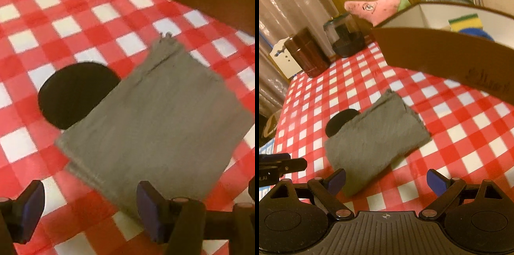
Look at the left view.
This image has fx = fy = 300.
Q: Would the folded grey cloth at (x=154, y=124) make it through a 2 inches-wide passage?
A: No.
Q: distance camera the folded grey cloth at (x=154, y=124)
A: 10.6 inches.
